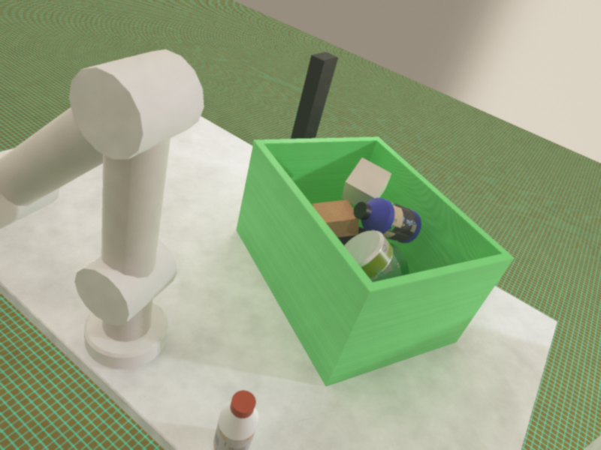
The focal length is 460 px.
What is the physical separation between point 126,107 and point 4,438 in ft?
4.427

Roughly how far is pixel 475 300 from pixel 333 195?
1.287ft

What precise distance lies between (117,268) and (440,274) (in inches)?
17.57

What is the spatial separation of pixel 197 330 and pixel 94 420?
36.32 inches

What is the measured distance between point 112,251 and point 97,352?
0.594ft

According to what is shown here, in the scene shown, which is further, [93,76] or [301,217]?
[301,217]

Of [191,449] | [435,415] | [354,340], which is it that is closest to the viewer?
[191,449]

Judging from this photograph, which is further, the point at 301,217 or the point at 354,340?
the point at 301,217

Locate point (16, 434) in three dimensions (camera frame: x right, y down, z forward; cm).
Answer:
(-83.0, 61.3, 135.0)

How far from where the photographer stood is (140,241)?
1.855 ft

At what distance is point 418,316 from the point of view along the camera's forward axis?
2.393 ft

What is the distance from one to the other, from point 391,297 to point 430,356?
0.856 ft

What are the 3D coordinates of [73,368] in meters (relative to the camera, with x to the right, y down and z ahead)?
(-0.760, 0.482, 1.551)

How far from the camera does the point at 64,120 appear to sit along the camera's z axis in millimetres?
508

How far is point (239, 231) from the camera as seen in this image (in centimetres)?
98.1

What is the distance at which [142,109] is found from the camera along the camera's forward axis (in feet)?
1.414

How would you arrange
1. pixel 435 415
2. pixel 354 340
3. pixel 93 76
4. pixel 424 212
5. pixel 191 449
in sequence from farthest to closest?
pixel 424 212
pixel 435 415
pixel 354 340
pixel 191 449
pixel 93 76

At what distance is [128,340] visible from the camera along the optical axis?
0.676m

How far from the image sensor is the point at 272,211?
834 mm

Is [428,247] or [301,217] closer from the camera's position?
[301,217]

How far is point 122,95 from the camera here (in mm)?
427

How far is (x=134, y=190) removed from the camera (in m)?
0.516

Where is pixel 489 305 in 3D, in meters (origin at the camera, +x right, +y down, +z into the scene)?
(0.408, 0.174, 0.997)
